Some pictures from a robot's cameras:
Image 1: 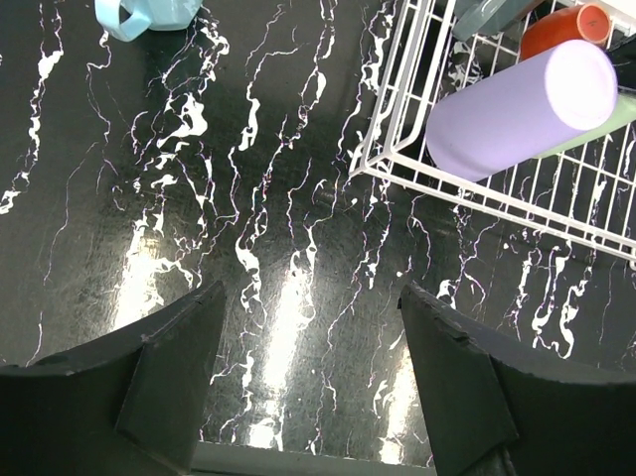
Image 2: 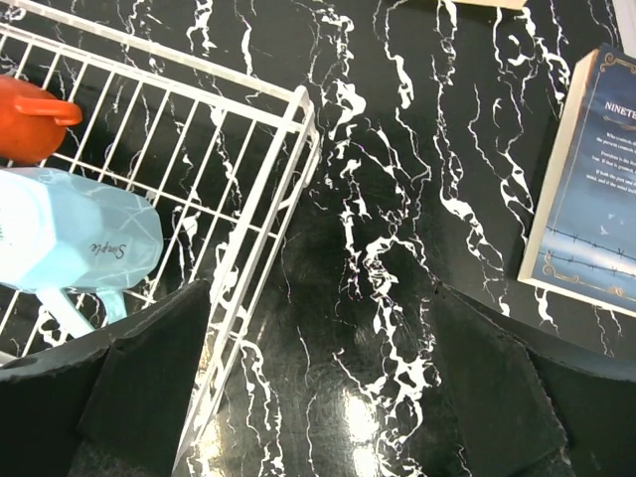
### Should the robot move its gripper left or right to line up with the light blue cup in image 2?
left

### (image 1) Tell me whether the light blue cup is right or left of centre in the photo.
left

